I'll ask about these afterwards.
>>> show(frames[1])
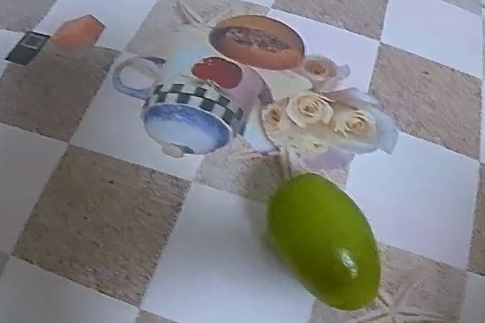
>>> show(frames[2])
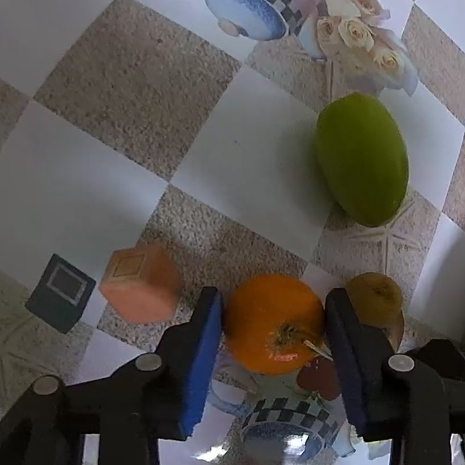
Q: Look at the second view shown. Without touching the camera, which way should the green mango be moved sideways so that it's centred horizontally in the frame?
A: left
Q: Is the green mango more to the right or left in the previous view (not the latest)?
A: right
